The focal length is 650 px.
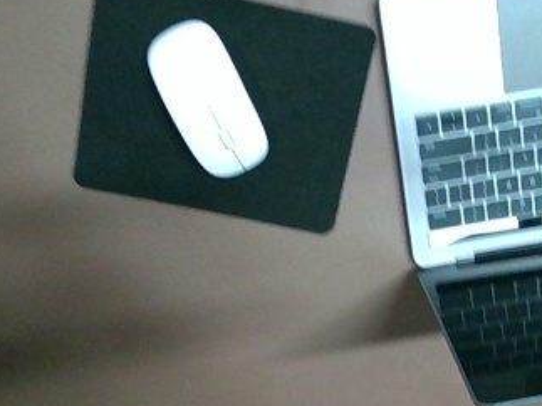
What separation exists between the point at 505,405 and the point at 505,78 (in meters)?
0.256

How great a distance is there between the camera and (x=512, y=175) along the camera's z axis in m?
0.493

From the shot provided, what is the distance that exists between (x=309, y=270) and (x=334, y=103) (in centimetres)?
13.4

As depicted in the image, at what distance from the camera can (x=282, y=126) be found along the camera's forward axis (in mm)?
500

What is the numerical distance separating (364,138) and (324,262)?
0.340 feet

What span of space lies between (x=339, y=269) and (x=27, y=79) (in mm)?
277

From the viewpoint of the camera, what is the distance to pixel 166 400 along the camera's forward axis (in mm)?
553

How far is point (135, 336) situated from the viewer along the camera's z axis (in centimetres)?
54.2

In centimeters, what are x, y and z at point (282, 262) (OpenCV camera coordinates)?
(1.0, 4.8, 52.3)

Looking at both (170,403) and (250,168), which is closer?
(250,168)

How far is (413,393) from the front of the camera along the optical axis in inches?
21.28

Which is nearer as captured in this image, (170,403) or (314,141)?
(314,141)

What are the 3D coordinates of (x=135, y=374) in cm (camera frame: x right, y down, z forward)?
(-11.4, 14.6, 54.9)

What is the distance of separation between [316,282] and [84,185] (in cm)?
19.7

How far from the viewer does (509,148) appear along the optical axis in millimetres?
490

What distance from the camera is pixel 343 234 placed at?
1.691ft

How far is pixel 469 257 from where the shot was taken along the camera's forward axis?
509mm

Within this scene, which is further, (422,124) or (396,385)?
(396,385)

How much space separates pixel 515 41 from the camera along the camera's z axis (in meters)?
0.472

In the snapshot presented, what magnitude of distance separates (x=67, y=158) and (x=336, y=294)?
0.235 m

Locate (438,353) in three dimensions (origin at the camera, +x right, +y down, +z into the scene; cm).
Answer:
(14.2, 12.7, 53.2)
